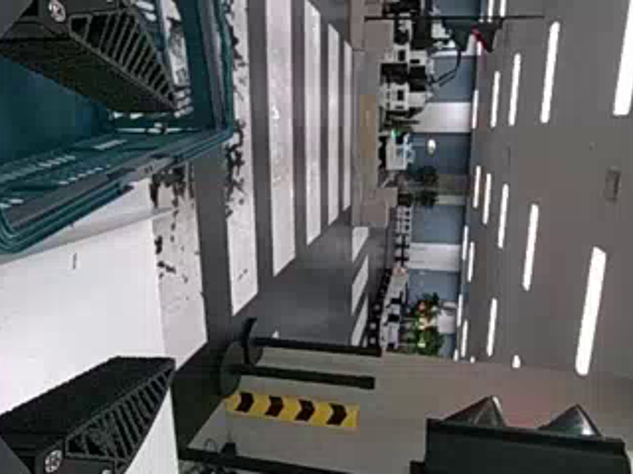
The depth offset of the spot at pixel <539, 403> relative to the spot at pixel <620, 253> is -0.83 m.
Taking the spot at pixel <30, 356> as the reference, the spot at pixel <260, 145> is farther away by 2.50 m.
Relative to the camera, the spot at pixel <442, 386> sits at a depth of 2.74 m.
